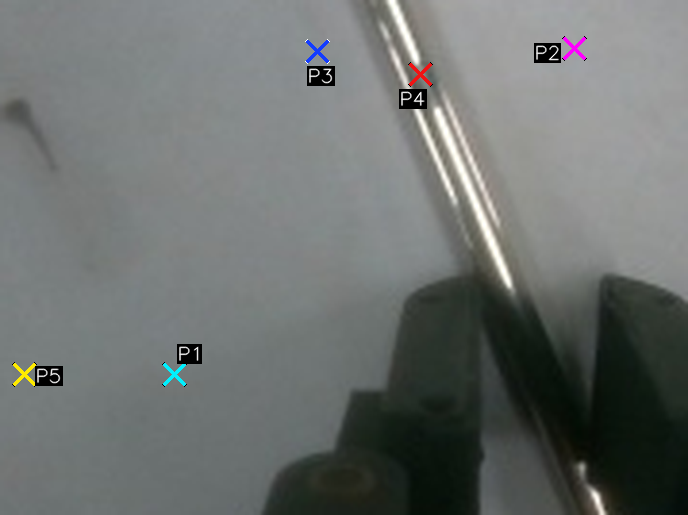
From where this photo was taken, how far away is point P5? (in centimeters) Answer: 11.4 cm
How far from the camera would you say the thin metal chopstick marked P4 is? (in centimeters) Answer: 10.3 cm
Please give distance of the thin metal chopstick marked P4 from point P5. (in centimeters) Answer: 6.4 cm
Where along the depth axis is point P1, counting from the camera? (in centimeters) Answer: 11.3 cm
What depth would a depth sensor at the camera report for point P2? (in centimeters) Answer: 10.1 cm
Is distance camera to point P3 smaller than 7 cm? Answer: no
